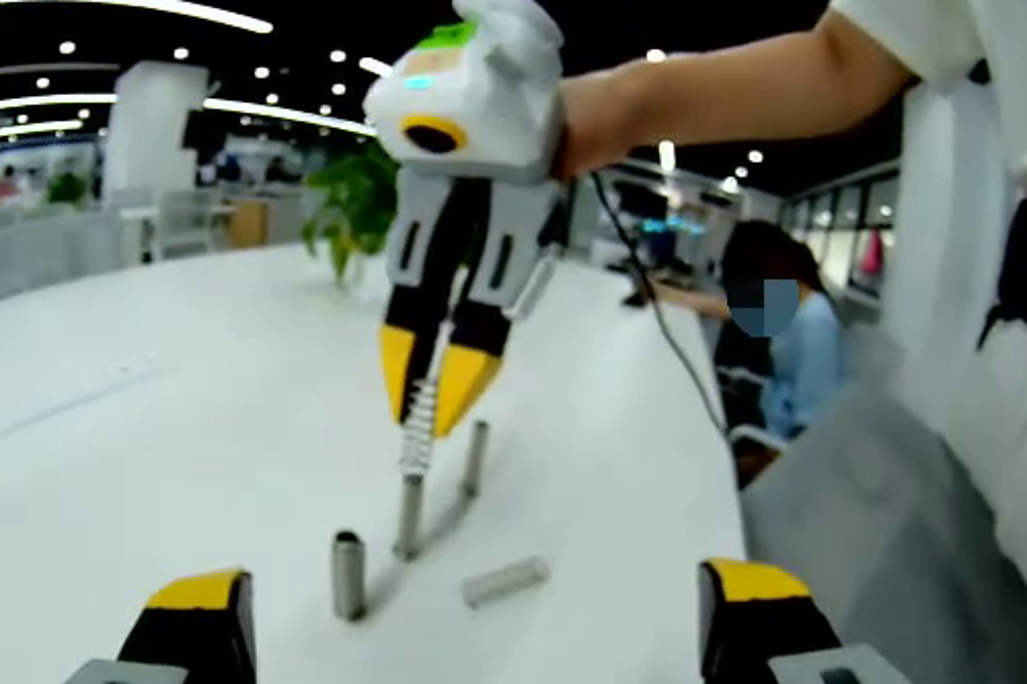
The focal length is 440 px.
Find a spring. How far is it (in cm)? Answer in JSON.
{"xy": [420, 426], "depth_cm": 21.2}
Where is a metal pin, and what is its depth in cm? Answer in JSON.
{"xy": [346, 553], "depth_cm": 17.4}
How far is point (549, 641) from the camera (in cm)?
19.6
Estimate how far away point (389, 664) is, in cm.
17.1
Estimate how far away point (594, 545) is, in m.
0.272
